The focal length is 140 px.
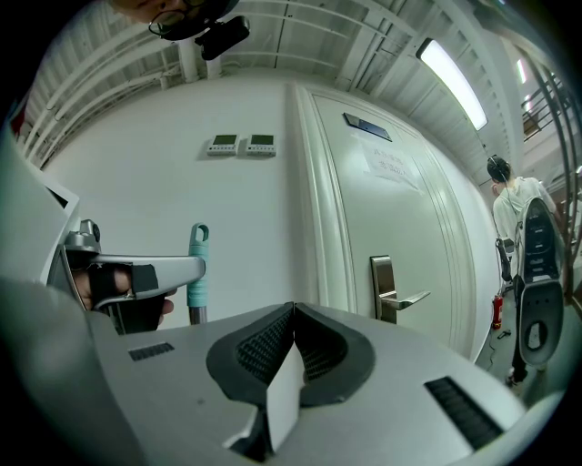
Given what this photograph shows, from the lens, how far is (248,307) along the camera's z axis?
0.24 meters

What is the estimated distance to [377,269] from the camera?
0.32m

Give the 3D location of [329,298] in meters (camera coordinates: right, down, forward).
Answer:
(0.071, 0.131, 0.261)

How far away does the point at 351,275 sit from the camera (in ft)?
1.00

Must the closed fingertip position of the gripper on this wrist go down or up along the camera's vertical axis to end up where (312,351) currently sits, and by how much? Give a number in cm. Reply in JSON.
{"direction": "down", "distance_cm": 3.0}

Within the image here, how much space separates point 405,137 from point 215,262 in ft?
3.93

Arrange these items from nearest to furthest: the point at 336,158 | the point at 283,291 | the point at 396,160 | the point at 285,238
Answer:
1. the point at 283,291
2. the point at 285,238
3. the point at 336,158
4. the point at 396,160

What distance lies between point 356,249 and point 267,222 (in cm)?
22.7

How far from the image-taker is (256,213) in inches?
11.78

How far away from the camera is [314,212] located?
0.963ft

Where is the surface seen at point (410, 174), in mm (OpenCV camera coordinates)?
(554, -286, 508)

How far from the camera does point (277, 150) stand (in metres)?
0.37

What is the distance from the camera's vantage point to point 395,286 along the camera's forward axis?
1.064 ft

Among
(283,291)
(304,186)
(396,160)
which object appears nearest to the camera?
(283,291)

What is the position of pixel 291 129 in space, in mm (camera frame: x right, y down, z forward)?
(-11, -361, 407)

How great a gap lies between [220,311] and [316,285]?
0.20 m

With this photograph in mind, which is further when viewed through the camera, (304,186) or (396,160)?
(396,160)

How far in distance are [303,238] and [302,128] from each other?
1.158ft

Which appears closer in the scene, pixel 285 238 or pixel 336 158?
pixel 285 238

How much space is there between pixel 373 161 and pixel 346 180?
20.2 centimetres

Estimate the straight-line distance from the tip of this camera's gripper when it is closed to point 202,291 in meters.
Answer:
0.09

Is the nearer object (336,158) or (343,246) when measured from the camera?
(343,246)

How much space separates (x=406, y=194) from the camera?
450 millimetres

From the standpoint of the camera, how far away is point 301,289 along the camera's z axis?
0.27 meters

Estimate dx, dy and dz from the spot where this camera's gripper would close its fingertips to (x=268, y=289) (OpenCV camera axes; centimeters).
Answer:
(-4.5, 5.8, 15.3)

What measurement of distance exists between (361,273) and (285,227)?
0.22 metres

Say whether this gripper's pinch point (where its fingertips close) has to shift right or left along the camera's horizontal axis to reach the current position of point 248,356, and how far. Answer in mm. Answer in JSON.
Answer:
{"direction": "left", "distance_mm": 17}
